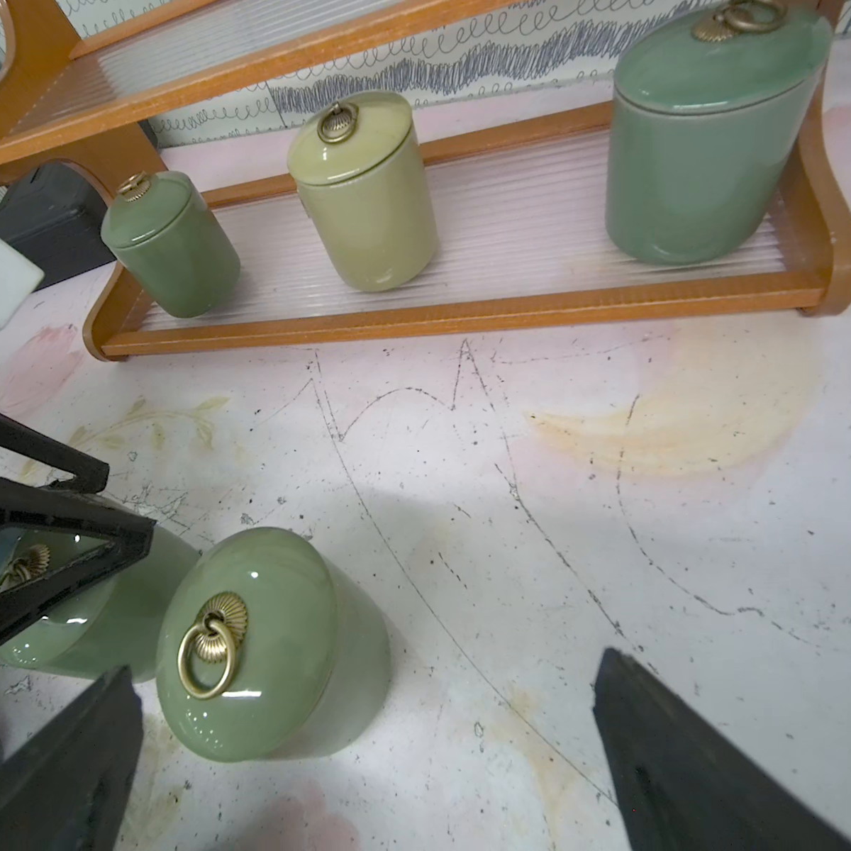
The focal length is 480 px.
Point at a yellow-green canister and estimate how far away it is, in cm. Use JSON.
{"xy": [354, 161], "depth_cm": 26.1}
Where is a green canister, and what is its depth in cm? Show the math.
Position in the image: (718, 78)
Endpoints: (615, 89), (786, 158)
Apparent size = √((786 - 615)² + (158 - 89)²) = 184 px
Real size ≈ 8.1 cm
Depth = focal length × real size / apparent size = 480 × 8.1 / 184 = 21.1 cm
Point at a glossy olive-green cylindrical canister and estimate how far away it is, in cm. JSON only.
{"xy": [274, 645], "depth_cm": 16.0}
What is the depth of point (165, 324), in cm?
42.5
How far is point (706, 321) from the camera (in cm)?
25.9
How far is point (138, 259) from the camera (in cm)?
33.5
